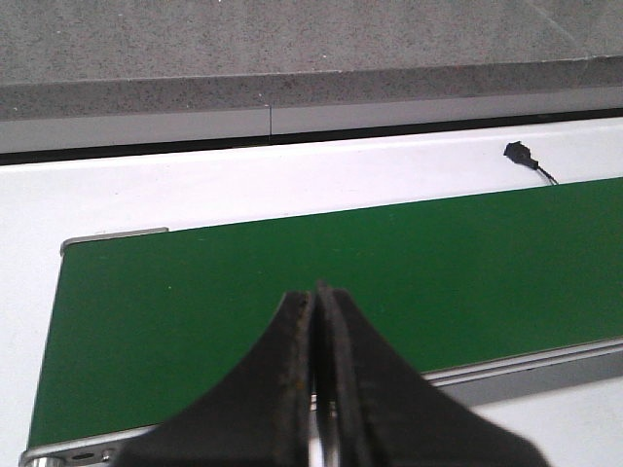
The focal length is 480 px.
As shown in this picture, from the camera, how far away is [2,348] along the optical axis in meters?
0.373

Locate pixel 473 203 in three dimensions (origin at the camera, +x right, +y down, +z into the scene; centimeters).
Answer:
(14.0, -0.7, 41.6)

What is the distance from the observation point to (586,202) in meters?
0.421

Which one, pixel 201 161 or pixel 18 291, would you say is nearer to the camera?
pixel 18 291

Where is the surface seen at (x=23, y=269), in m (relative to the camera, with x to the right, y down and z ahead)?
(-0.254, 0.051, 0.424)

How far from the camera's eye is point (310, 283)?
1.144 ft

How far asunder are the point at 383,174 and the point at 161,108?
25.2 centimetres

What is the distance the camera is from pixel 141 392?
28.6 cm

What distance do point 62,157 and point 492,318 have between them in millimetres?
470

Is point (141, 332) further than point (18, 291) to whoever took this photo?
No

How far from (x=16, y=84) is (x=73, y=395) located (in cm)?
32.5

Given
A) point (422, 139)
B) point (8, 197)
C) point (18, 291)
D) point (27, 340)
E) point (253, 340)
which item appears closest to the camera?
point (253, 340)

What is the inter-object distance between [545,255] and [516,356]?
0.100 meters

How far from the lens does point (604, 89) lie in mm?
621

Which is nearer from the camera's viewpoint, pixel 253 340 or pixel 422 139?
pixel 253 340

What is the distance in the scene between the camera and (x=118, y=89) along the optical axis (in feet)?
1.584

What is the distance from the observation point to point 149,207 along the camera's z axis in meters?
0.487

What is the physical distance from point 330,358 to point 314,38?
0.519m

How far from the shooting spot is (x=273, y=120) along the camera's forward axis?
1.819ft

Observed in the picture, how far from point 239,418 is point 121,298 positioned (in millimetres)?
299

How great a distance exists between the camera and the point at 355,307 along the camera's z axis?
0.107 metres

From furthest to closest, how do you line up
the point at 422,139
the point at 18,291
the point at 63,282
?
the point at 422,139 → the point at 18,291 → the point at 63,282

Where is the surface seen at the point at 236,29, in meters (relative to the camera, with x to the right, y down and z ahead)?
(-0.090, -0.215, 0.566)
